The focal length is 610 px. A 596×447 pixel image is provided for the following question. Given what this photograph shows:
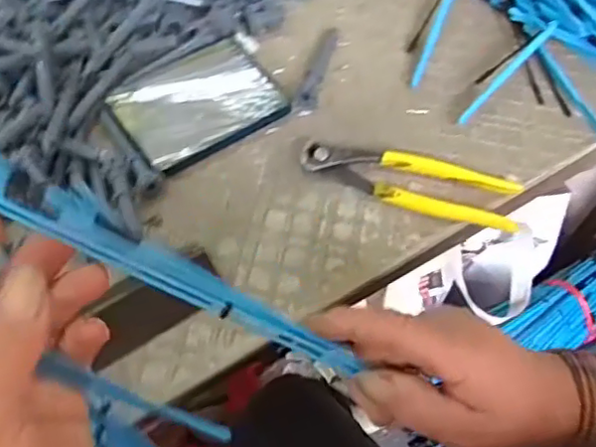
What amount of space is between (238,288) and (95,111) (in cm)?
19.3

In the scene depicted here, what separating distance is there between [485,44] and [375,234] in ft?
0.763

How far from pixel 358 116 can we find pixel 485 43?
152 millimetres

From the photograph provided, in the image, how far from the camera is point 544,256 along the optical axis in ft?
2.636

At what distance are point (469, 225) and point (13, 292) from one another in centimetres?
32.9

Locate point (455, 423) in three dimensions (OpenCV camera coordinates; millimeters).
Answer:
(71, 90, 274)

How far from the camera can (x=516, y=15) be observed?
561 mm

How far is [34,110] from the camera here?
1.478 feet

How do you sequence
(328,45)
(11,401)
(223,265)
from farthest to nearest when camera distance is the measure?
(328,45)
(223,265)
(11,401)

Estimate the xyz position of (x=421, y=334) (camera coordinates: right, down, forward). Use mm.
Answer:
(55, 49, 272)

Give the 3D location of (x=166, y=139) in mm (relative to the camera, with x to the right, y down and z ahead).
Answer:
(-105, -67, 488)

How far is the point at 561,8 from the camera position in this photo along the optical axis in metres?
0.536

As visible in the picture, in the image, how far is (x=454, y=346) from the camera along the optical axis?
0.898ft

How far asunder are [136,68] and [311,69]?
0.487 feet

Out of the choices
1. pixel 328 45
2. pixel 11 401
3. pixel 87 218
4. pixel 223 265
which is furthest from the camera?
pixel 328 45

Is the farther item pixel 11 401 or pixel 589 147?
pixel 589 147

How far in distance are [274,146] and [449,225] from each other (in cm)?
15.0

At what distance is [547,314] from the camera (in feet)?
2.691

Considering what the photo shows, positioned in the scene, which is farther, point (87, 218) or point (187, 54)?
point (187, 54)

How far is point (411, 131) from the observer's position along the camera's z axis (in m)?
0.503

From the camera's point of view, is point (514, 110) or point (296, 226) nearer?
point (296, 226)

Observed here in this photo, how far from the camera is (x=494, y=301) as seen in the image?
91.9 cm

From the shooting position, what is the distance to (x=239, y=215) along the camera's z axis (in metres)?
0.458
